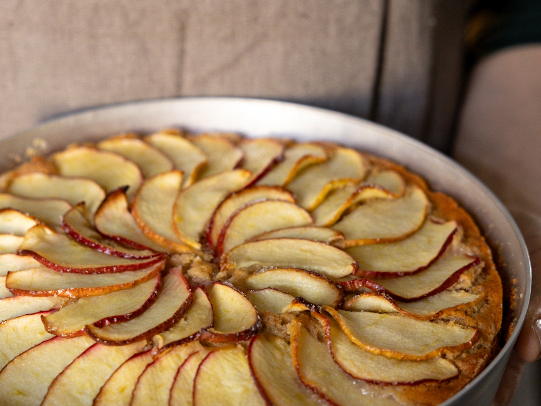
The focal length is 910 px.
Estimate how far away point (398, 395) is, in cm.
34.4
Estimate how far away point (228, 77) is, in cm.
47.0
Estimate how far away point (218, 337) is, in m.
0.352
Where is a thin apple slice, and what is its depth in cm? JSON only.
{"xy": [76, 282], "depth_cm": 38.0}
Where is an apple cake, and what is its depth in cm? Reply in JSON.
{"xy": [201, 301], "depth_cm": 37.2}
